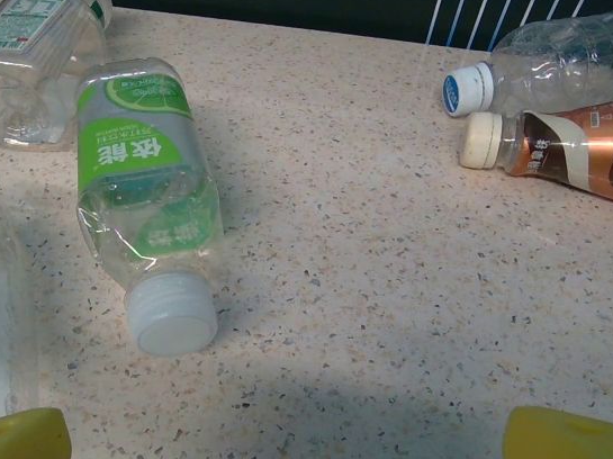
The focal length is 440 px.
**Question:** Quick one: is the green bottle at 147,208 leftward of the tool tip?
A) No
B) Yes
**Answer:** B

**Question:** Still short of the green bottle at 147,208 after the jaws advance 6 centimeters straight ahead?
A) Yes
B) No
**Answer:** A

